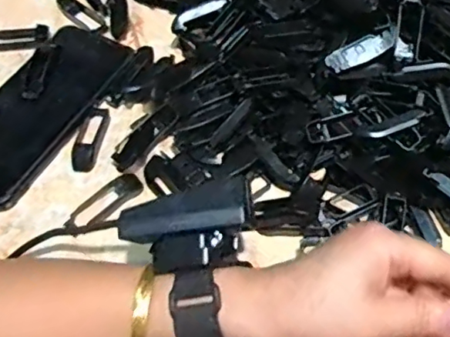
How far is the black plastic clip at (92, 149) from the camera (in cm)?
40.4
